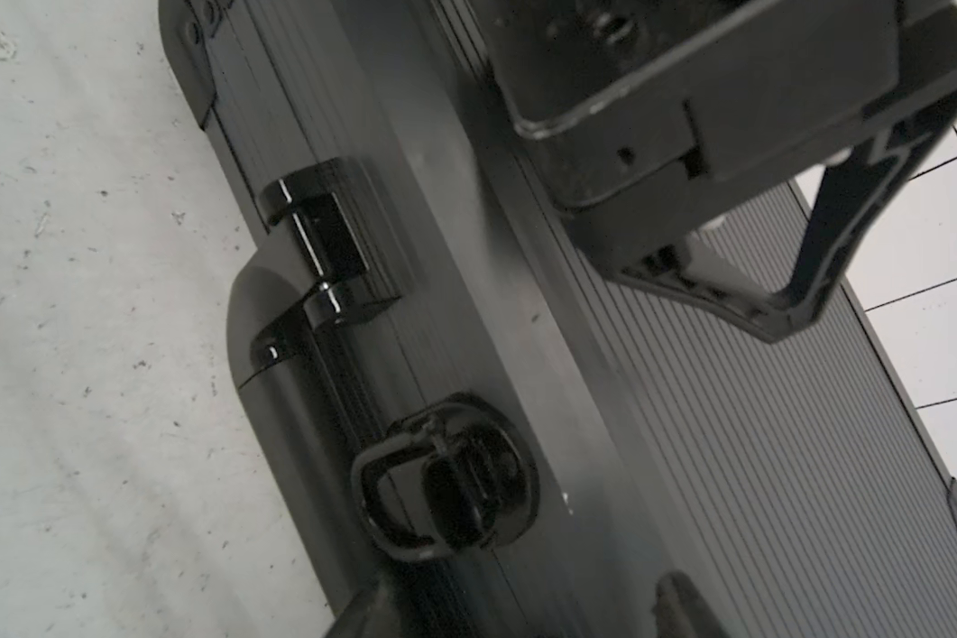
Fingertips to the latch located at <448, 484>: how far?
Close to 3.9 centimetres.
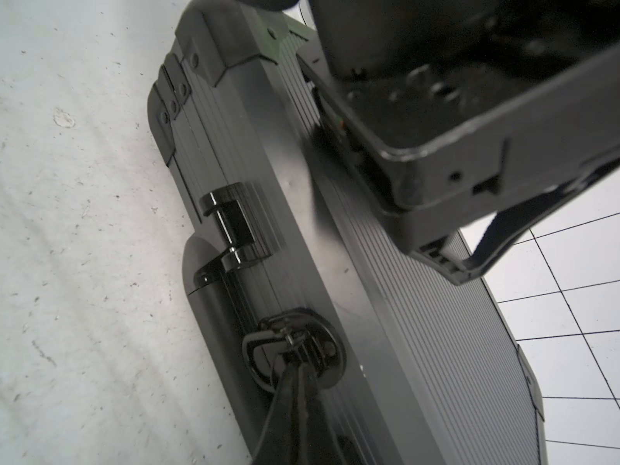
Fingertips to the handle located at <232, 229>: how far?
Close to 6.2 centimetres.
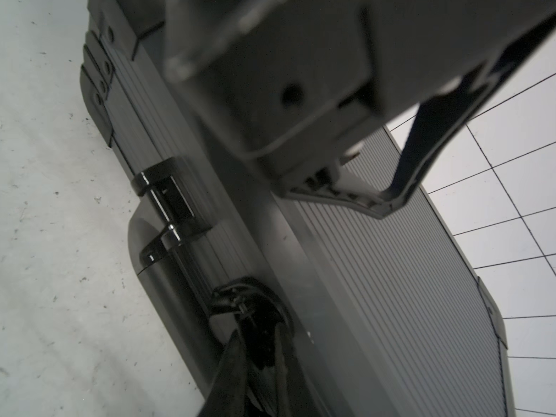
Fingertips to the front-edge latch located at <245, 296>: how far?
Close to 1.8 centimetres.
